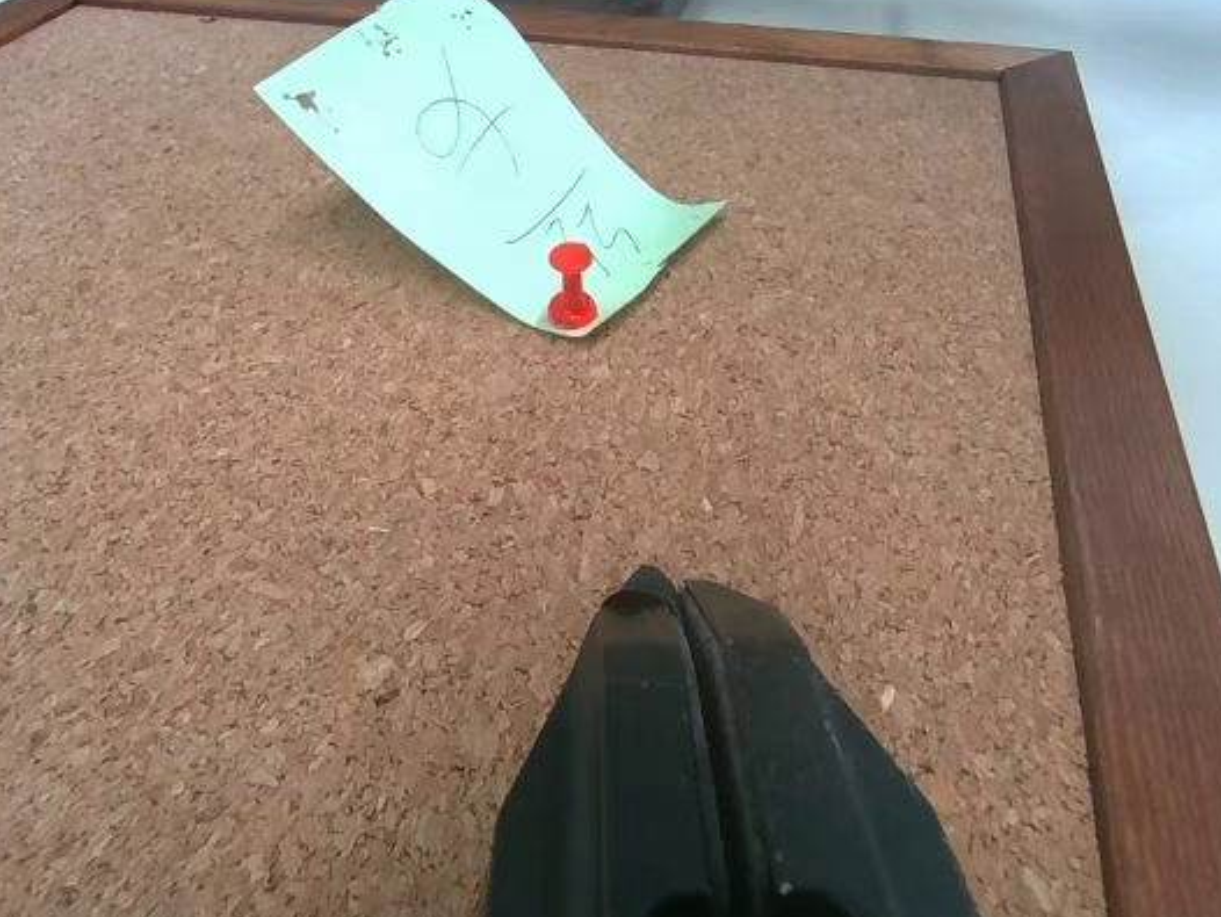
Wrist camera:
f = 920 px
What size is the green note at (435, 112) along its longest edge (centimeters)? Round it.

7 centimeters

